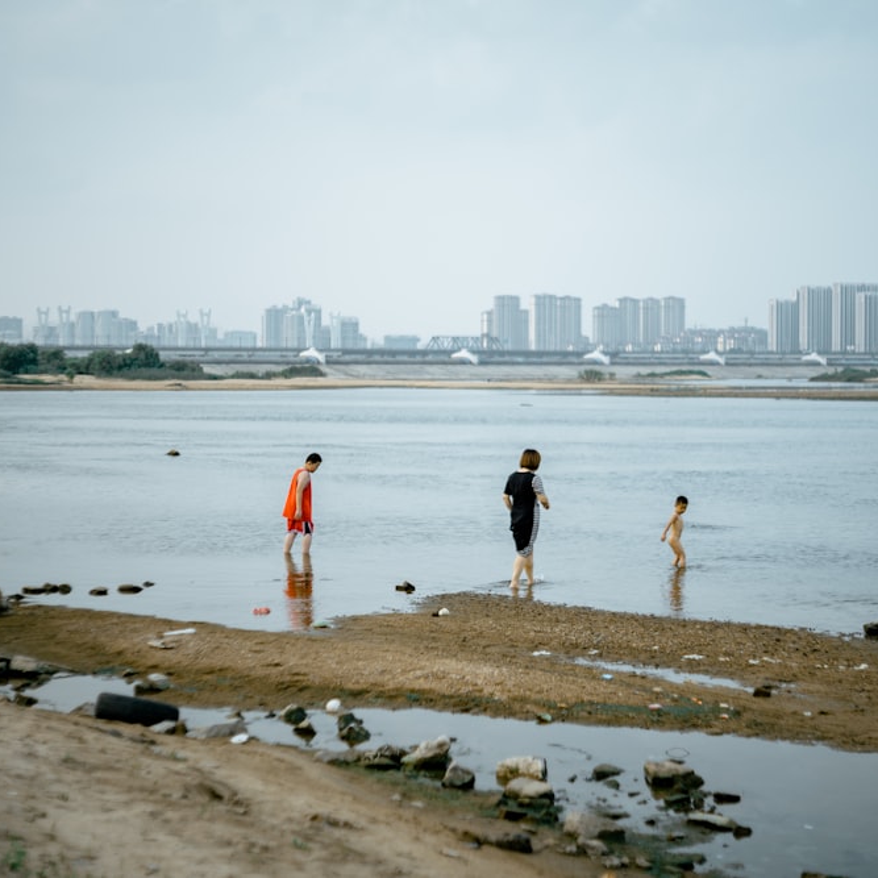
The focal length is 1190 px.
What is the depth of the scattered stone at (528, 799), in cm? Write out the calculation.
Edge pixels: (498, 800), (555, 800)
True span ≈ 37.9 cm
Span in the image = 555 - 498 = 57 px
Depth = focal length × true span / span in the image = 1190 × 37.9 / 57 = 791.2 cm
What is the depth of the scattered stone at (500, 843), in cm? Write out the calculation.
Edge pixels: (473, 837), (534, 848)
True span ≈ 36.3 cm
Span in the image = √((534 - 473)² + (848 - 837)²) = 62 px
Depth = focal length × true span / span in the image = 1190 × 36.3 / 62 = 696.7 cm
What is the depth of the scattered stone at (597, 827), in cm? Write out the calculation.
Edge pixels: (561, 826), (624, 828)
True span ≈ 38.7 cm
Span in the image = √((624 - 561)² + (828 - 826)²) = 63 px
Depth = focal length × true span / span in the image = 1190 × 38.7 / 63 = 731.0 cm
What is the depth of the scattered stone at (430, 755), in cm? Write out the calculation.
Edge pixels: (402, 759), (451, 759)
True span ≈ 35.5 cm
Span in the image = 451 - 402 = 49 px
Depth = focal length × true span / span in the image = 1190 × 35.5 / 49 = 862.1 cm
